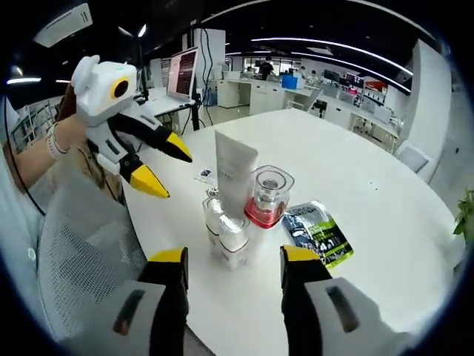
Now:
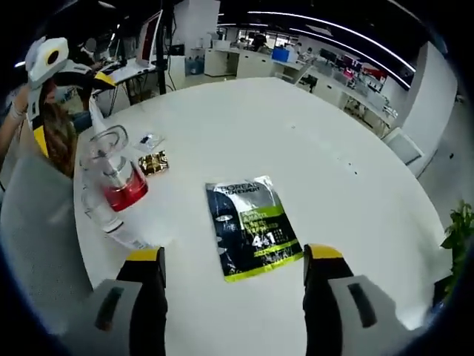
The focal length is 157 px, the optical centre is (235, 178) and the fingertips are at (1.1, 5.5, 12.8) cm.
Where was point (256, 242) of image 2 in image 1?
[323, 247]
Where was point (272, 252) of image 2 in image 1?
[334, 253]
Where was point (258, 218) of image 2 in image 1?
[320, 230]
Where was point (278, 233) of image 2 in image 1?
[335, 239]
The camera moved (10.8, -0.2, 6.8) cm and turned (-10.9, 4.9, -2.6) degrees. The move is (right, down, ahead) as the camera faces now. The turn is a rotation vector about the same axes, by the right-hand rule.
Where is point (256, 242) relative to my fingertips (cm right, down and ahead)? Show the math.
In image 1: (323, 247)
Lens distortion: too large to triangulate
Depth by eye ~ 20.5 cm
Right of the camera ~ 3.0 cm
Down from the camera ~ 9.1 cm
From the fingertips = (right, down, depth) - fingertips = (3.0, 9.1, 20.5) - (1.1, 5.5, 12.8) = (1.9, 3.6, 7.7) cm
Between the fingers? no
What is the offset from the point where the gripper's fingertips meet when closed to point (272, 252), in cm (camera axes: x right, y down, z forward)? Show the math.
In image 1: (334, 253)
Lens distortion: too large to triangulate
Depth by eye ~ 19.7 cm
Right of the camera ~ 5.3 cm
Down from the camera ~ 10.4 cm
From the fingertips = (right, down, depth) - fingertips = (5.3, 10.4, 19.7) - (1.1, 5.5, 12.8) = (4.2, 4.9, 6.9) cm
Between the fingers? no
